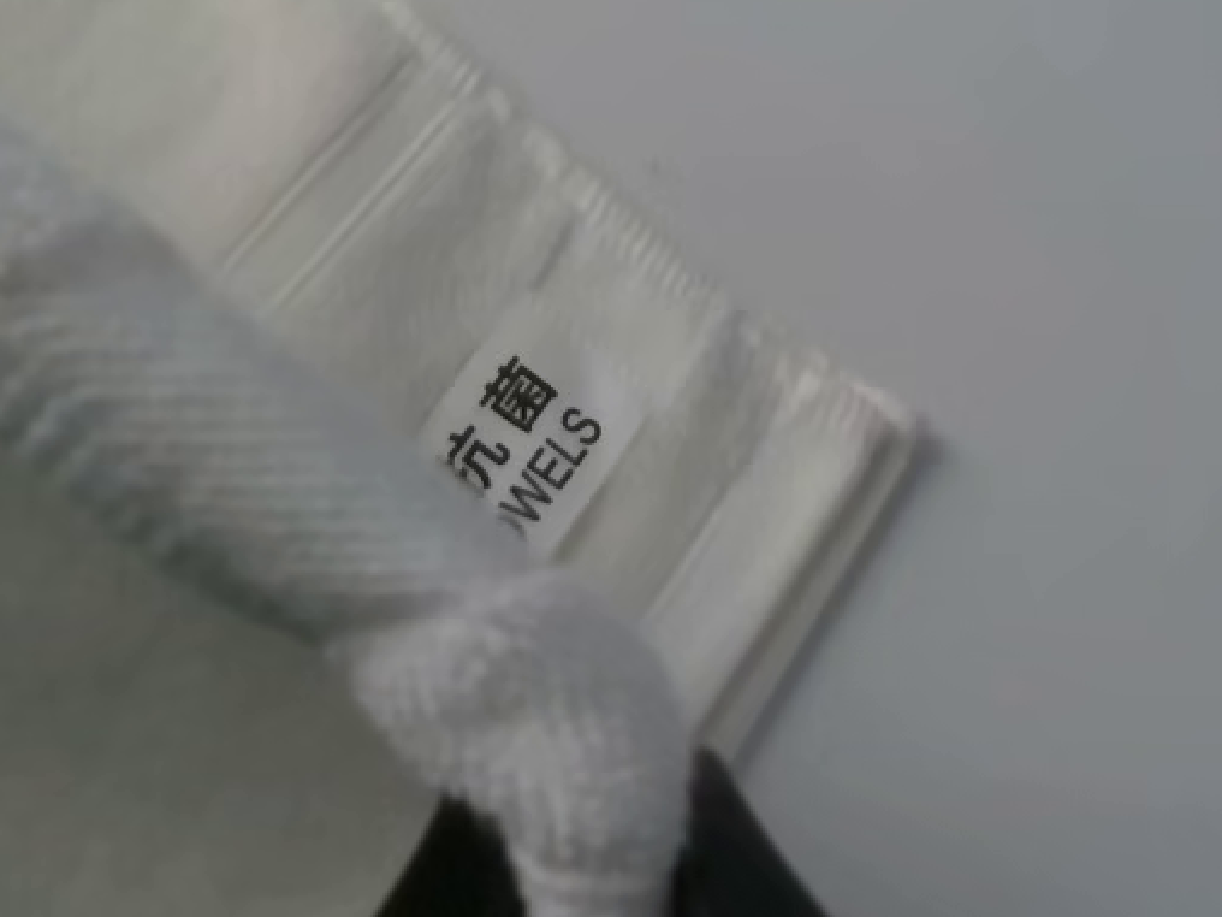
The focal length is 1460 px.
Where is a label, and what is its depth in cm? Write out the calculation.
Pixel: (540, 415)
Edges: (479, 496), (595, 351)
Size in the image = √((595 - 479)² + (496 - 351)²) = 186 px
True size ≈ 3.3 cm
Depth = focal length · true size / size in the image = 1460 · 3.3 / 186 = 25.9 cm
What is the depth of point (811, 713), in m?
0.25
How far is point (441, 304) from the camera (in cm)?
24.9
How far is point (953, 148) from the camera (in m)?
0.28
